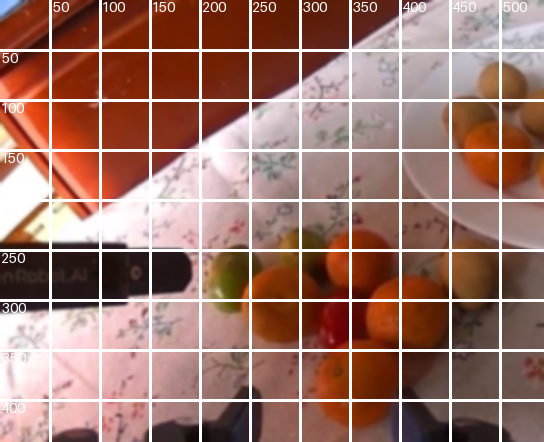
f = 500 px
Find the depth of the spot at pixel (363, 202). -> approximately 0.268 metres
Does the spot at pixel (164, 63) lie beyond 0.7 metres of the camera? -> no
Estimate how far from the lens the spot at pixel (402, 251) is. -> approximately 0.233 metres
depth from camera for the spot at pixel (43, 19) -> approximately 0.306 metres
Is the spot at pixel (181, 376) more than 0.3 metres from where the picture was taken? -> no
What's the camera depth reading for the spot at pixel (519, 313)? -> approximately 0.181 metres
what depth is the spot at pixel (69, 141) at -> approximately 0.374 metres
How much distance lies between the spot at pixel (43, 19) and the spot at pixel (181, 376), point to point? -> approximately 0.252 metres
